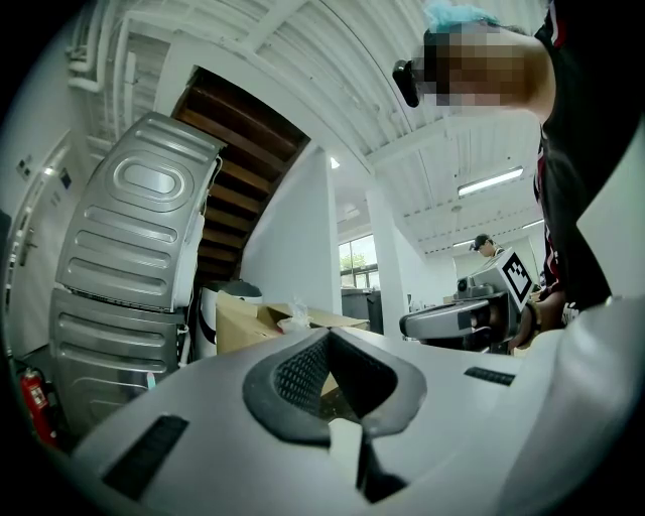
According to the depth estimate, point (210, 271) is 6.3 feet from the camera.
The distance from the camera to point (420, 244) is 14.5 feet.
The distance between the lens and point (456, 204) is 7.5 feet.
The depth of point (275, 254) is 5.1 feet.
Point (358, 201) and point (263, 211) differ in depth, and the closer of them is point (263, 211).
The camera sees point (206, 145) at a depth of 1.8 feet.
